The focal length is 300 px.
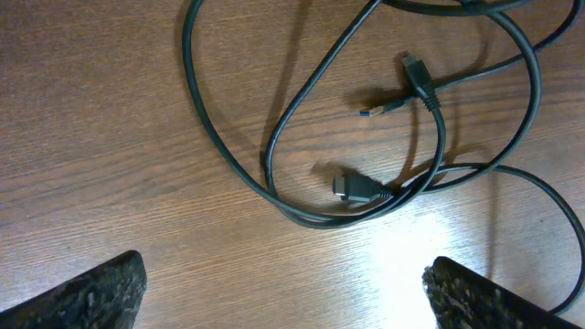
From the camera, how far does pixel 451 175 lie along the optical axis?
25.4 centimetres

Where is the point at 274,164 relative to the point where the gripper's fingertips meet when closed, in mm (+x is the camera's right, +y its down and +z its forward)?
(-13, -34, 127)

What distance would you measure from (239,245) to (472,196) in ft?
0.675

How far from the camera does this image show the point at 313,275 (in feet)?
0.803

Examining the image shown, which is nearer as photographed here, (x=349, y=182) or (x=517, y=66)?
(x=349, y=182)

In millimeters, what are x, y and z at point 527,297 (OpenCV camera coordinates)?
(238, 134, 297)

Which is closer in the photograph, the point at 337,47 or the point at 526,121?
the point at 337,47

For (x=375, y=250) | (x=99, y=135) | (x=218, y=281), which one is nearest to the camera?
(x=99, y=135)

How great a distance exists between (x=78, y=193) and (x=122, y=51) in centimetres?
9.9

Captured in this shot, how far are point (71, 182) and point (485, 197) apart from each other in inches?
12.98

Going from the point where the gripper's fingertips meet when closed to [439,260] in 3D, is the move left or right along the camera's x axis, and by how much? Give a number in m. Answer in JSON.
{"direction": "right", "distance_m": 0.047}

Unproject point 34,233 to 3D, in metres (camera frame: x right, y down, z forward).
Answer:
(-0.174, 0.046, 0.198)

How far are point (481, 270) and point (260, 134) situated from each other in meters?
0.245

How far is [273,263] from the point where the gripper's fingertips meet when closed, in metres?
0.148

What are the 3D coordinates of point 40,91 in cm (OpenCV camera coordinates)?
(-15.9, -4.6, 18.5)

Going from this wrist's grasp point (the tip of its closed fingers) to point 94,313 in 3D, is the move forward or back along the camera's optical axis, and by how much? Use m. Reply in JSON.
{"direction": "back", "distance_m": 0.025}

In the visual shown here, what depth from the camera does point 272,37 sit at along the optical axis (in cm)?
20.6

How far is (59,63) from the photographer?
0.184 meters

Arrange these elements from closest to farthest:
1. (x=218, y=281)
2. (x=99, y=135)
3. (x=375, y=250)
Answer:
(x=99, y=135) → (x=218, y=281) → (x=375, y=250)

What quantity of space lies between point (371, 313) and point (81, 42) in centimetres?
30.2

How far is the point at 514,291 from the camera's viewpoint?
0.959ft

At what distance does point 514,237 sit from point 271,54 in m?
0.279

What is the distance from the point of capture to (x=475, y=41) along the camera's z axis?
0.237 m

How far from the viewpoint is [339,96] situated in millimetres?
223

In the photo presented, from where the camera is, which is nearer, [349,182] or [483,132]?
[349,182]

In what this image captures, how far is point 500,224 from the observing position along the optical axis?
0.898 ft

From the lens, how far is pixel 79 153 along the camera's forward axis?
19.5 centimetres
